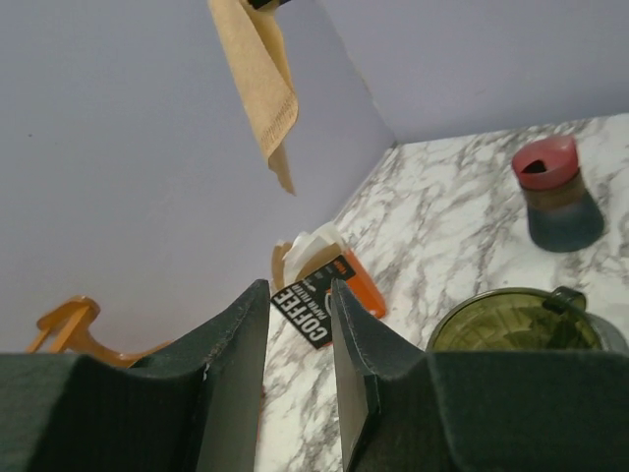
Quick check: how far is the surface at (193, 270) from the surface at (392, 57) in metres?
approx. 0.627 m
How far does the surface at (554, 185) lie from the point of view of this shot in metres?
approx. 0.451 m
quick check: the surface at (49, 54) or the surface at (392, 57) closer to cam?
the surface at (49, 54)
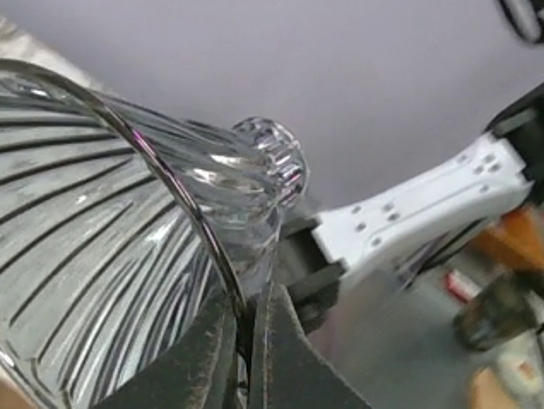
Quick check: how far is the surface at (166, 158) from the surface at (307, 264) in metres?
approx. 0.402 m
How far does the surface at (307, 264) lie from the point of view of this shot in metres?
approx. 0.546 m
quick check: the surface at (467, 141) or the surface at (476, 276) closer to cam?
the surface at (467, 141)
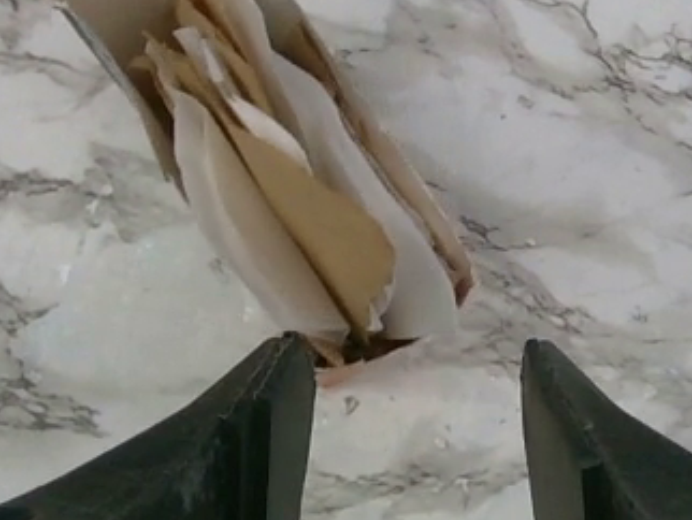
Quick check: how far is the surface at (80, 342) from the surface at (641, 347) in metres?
approx. 0.239 m
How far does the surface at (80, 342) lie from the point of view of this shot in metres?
approx. 0.369 m
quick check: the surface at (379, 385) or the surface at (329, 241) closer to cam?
the surface at (329, 241)
